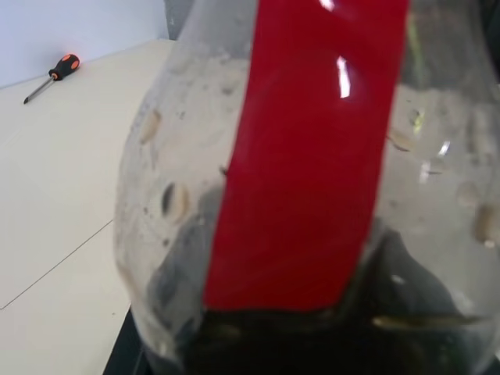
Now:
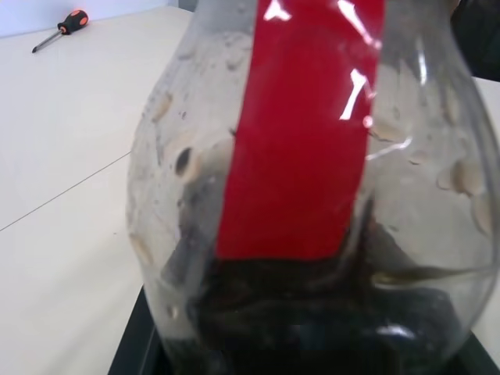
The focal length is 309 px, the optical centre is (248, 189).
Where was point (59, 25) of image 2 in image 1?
[51, 72]
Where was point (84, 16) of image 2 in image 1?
[75, 60]
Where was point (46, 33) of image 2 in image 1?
[38, 82]
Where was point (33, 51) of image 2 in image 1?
[25, 102]
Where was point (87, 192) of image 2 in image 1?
[81, 262]
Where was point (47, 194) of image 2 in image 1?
[37, 270]
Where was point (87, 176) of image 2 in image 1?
[81, 242]
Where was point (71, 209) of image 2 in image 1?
[63, 286]
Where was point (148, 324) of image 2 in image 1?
on the gripper
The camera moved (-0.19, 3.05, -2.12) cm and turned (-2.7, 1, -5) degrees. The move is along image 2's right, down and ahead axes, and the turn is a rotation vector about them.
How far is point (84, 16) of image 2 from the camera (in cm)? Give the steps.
Match in image 1: (75, 60)
Lens distortion: small
Without the rotation = (75, 60) rotated by (2.7, -1, 5) degrees = (77, 26)
Parallax in y = 26 - 16 = 10 px
Pixels from centre = 26 - 189 = -163 px
Depth = (focal length * move down - pixels from centre * move ahead) / parallax = (309 * 3.05 - (-163) * (-2.12)) / 10 = (942.45 - 345.56) / 10 = 596.89 / 10 = 59.7 cm
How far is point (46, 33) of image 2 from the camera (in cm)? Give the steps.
Match in image 1: (38, 82)
Lens distortion: small
Without the rotation = (38, 82) rotated by (2.7, -1, 5) degrees = (37, 45)
Parallax in y = 45 - 33 = 12 px
Pixels from centre = 45 - 189 = -144 px
Depth = (focal length * move down - pixels from centre * move ahead) / parallax = (309 * 3.05 - (-144) * (-2.12)) / 12 = (942.45 - 305.28) / 12 = 637.17 / 12 = 53.1 cm
